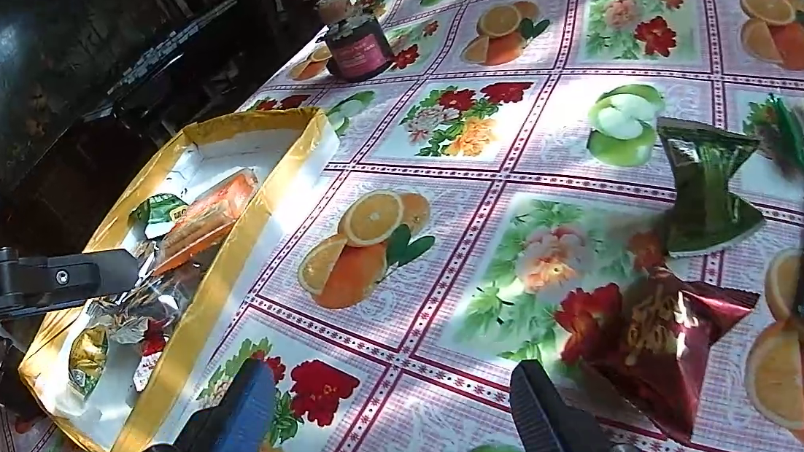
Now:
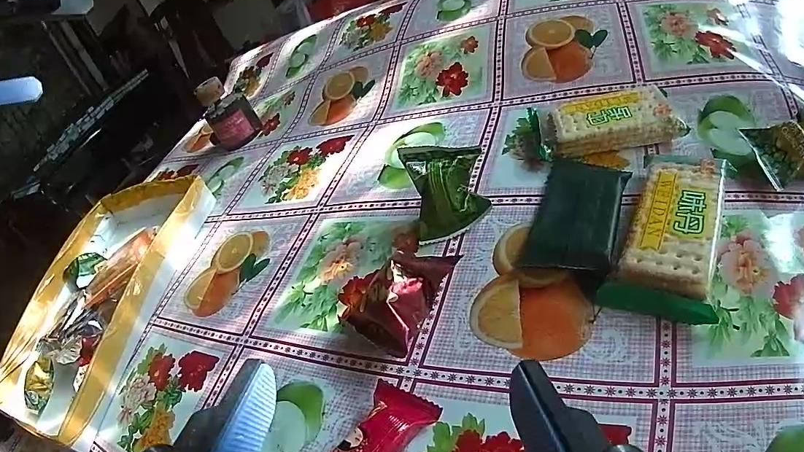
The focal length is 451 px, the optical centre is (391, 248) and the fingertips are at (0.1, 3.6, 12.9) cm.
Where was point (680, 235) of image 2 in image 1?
out of view
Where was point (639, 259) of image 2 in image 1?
out of view
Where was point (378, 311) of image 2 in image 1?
[658, 368]
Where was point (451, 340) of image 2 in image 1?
[724, 409]
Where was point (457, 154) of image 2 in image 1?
[735, 143]
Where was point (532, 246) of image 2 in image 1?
out of view
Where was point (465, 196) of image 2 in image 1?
[735, 200]
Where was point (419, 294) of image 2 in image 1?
[707, 344]
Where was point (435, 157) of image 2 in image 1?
[706, 140]
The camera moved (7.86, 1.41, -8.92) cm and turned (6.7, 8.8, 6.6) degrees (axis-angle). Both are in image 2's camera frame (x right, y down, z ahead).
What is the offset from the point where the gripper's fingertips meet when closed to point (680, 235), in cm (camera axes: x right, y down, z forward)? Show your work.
Same point in image 1: out of view, so can't triangulate
Estimated depth: about 18.4 cm
Right of the camera: about 13.9 cm
Down from the camera: about -0.6 cm
From the fingertips = (right, down, depth) - fingertips = (13.9, -0.6, 18.4) - (0.1, 3.6, 12.9) = (13.8, -4.2, 5.5) cm
If I closed now, would that point be between the fingertips? no
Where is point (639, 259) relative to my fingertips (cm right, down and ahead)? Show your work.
Same point in image 1: out of view, so can't triangulate
Estimated depth: about 18.8 cm
Right of the camera: about 11.6 cm
Down from the camera: about 0.5 cm
From the fingertips = (right, down, depth) - fingertips = (11.6, 0.5, 18.8) - (0.1, 3.6, 12.9) = (11.5, -3.1, 5.9) cm
If I closed now, would that point be between the fingertips? no
